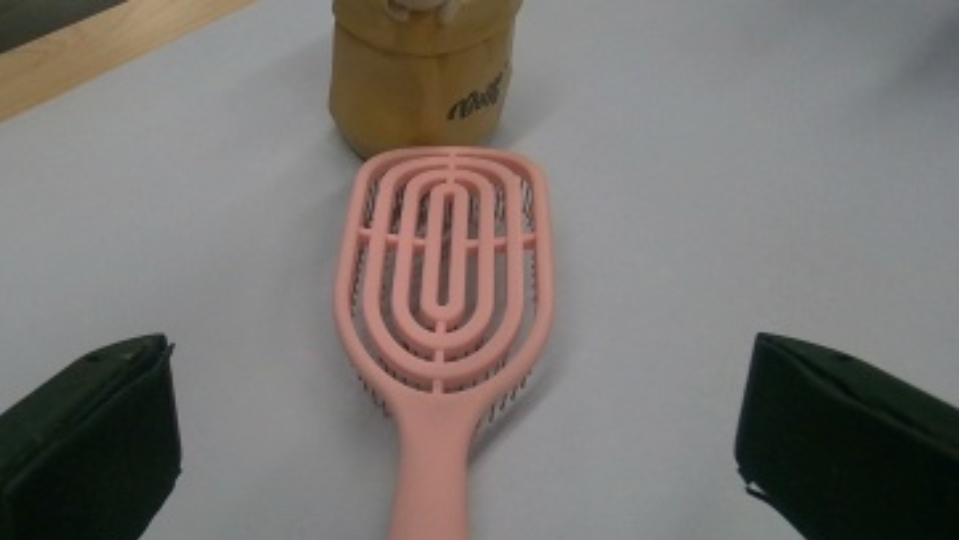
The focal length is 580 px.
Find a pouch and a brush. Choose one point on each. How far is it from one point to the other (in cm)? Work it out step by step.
Pouch: pixel (426, 73), depth ≈ 22.5 cm
Brush: pixel (436, 347), depth ≈ 18.5 cm
Difference across the image ≈ 10.5 cm
Depth difference = 22.5 − 18.5 = 4.0 cm
Distance = √(difference across the image² + depth difference²) = √(10.5² + 4.0²) = 11.2 cm
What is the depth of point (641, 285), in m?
0.24
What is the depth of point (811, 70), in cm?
31.7
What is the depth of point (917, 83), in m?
0.31
